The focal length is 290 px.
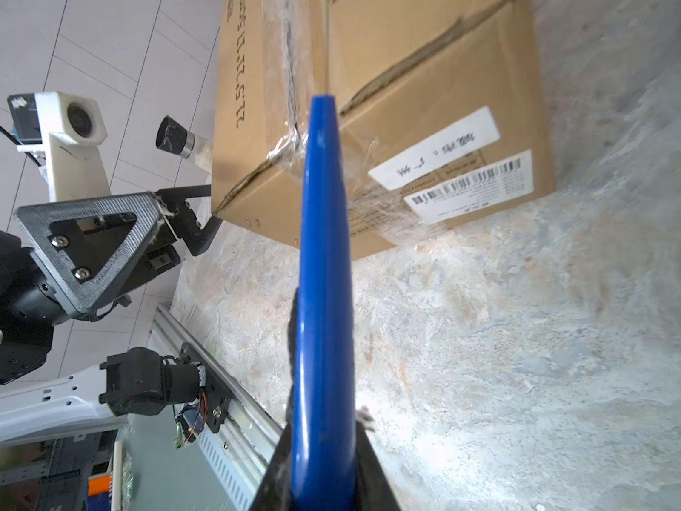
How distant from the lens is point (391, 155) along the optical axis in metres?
0.17

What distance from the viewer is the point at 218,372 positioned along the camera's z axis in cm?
48.0

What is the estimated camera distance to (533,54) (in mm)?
134

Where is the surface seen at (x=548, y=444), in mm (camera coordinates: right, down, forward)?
(150, 129, 213)

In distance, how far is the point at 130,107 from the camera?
61.3 cm

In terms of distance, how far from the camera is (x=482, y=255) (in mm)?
271

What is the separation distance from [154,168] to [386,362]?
677 millimetres

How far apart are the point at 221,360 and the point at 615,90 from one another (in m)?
0.57

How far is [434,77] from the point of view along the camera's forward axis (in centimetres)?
13.3

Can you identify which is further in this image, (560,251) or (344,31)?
(560,251)

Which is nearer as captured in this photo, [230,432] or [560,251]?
[560,251]

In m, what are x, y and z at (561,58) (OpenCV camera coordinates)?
(0.186, -0.156, 0.274)

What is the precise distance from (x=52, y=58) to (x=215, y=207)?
0.61 meters

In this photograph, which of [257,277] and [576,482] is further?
[257,277]

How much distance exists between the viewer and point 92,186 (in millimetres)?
211

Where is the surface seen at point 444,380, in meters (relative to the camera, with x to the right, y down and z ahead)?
(0.094, 0.108, 0.264)

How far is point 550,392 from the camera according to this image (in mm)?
220

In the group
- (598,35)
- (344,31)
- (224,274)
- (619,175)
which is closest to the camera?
(344,31)

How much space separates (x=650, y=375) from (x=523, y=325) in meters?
0.07

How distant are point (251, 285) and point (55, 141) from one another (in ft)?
1.03

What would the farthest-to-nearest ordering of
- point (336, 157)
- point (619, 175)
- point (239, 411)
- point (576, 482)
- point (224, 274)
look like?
point (224, 274) > point (239, 411) > point (619, 175) > point (576, 482) > point (336, 157)

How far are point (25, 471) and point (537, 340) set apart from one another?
236.2cm

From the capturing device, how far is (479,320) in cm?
26.0
